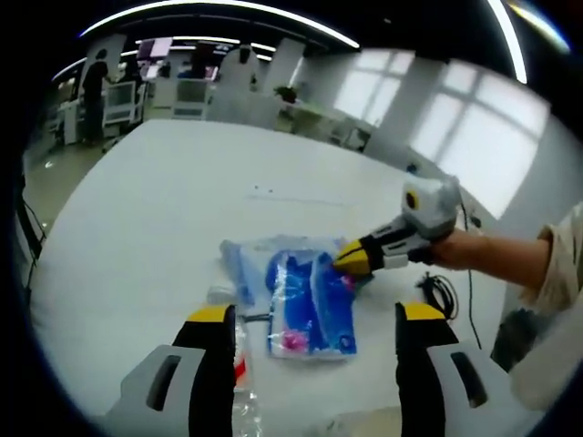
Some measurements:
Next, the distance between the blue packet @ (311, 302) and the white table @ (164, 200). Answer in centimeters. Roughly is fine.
About 31 centimeters.
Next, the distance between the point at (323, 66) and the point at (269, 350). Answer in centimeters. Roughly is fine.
About 591 centimeters.
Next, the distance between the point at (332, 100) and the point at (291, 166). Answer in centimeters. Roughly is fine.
About 424 centimeters.
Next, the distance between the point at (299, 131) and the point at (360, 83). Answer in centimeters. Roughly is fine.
About 166 centimeters.
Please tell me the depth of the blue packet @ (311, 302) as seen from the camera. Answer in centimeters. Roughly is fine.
About 22 centimeters.
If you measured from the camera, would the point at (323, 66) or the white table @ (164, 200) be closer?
The white table @ (164, 200).
